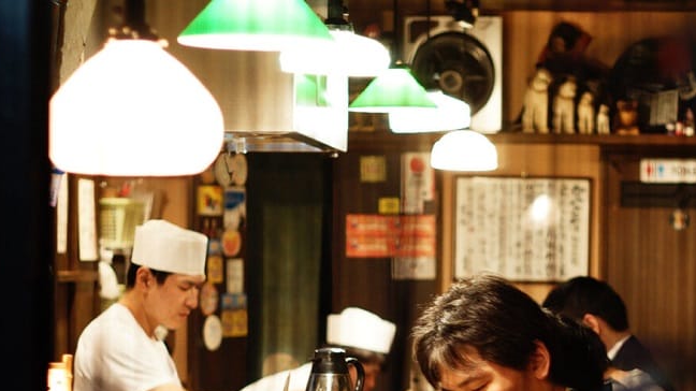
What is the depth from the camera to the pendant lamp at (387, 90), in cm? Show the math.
Edges: (349, 111), (434, 102)
True size across the line of sight ~ 30.5 cm
Size in the image = sqrt((434 - 349)**2 + (111 - 102)**2) = 85 px
Focal length ~ 1250 px
Depth = focal length * true size / size in the image = 1250 * 30.5 / 85 = 448.5 cm
